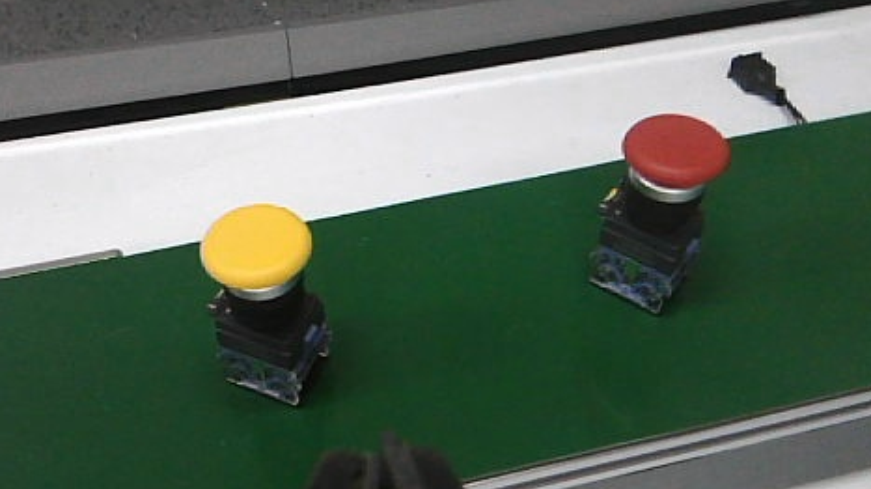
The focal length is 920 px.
From the look of it, the red button is 337mm from the camera.
From where the picture was taken, the small black connector at pixel (752,71) is about 585mm away.
A gripper closing on the red button needs an opening of about 38mm.
